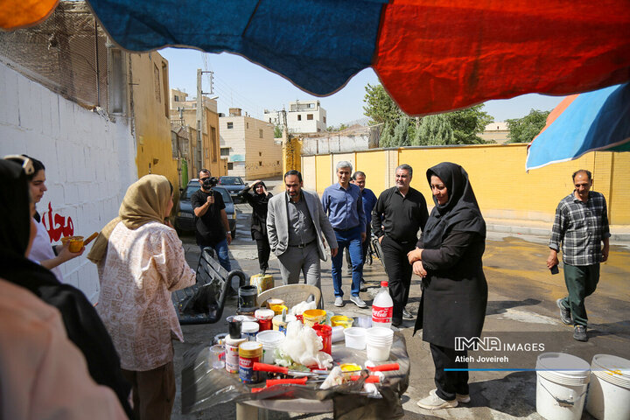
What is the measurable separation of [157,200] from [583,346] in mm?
4742

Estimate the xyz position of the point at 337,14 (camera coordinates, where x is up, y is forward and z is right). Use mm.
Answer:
(971, 1979, 111)

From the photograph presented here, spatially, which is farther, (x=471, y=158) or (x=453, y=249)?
(x=471, y=158)

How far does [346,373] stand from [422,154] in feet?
51.5

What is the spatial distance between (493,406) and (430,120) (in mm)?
27466

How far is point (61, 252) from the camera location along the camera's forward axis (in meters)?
2.65

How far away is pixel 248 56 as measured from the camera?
212 centimetres

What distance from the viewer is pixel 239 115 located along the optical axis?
5009 cm

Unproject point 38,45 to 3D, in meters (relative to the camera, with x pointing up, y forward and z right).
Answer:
(1.82, 4.43, -3.07)

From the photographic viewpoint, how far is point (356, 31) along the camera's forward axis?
202cm

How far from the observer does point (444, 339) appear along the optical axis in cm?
324

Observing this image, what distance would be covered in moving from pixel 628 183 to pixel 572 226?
10.6m

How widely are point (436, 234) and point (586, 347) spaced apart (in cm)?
265

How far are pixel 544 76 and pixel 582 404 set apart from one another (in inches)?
102

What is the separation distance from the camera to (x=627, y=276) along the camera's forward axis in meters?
7.42

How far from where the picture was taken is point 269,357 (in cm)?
228

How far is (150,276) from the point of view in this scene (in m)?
2.49

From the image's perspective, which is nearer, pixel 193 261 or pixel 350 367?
pixel 350 367

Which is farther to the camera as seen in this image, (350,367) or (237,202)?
(237,202)

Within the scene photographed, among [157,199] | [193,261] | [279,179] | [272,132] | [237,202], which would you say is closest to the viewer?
[157,199]

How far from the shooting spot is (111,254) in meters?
2.52

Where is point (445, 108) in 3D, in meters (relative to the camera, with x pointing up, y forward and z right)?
(0.57, 2.23, 0.73)

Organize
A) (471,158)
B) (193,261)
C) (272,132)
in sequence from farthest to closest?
(272,132), (471,158), (193,261)
